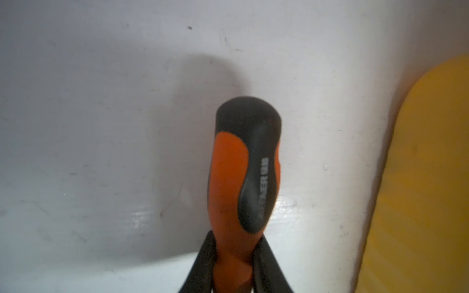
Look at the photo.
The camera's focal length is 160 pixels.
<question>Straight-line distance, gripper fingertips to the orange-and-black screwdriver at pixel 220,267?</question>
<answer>25 millimetres.</answer>
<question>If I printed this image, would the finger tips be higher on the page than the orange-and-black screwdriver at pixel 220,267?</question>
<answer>Yes.</answer>
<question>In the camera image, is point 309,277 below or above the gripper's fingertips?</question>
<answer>Below.</answer>
